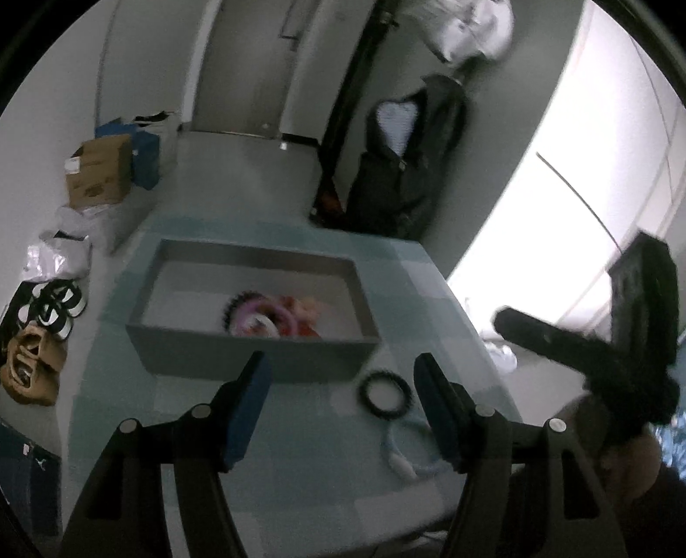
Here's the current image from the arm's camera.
- Is the point at 409,385 farther from the camera than the grey box at 307,360, or is it the other way around?
- the point at 409,385
- Where along the depth axis is the dark jacket at 411,159, counting from the camera (cm)? Round it.
- 52 centimeters
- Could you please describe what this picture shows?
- A gripper's dark fingers reach over a table with a checked cloth, where a grey box holding a few small items sits near two loose rings, with shoes, cardboard boxes and hanging dark clothing in the dim room behind.
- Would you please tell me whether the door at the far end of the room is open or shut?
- It looks shut.
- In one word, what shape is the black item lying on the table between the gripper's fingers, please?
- Ring
- How far from the camera would you say the point at 230,324 is (cm)? Round it.
- 20 centimeters
